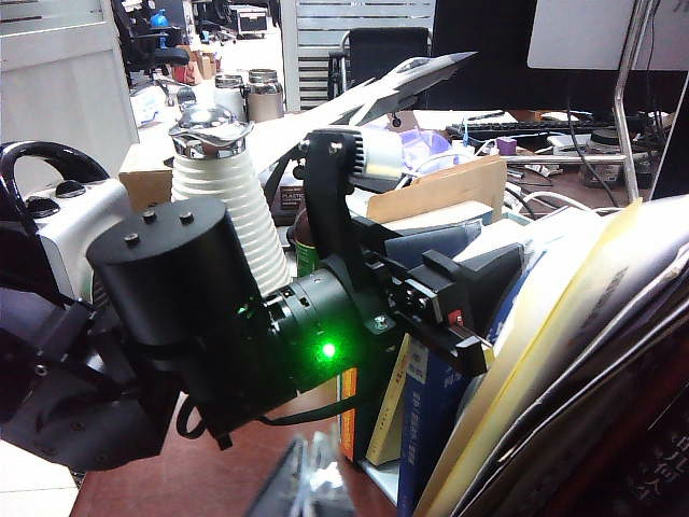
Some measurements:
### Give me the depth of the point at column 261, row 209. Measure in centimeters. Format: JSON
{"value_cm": 51.9}

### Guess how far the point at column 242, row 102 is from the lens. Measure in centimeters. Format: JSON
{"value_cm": 94.4}

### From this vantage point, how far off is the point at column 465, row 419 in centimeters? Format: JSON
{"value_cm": 24.3}

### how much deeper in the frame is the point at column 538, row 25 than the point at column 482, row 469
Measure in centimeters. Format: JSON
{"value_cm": 63.1}

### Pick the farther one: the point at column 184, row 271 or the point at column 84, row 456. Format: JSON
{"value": "point at column 84, row 456"}

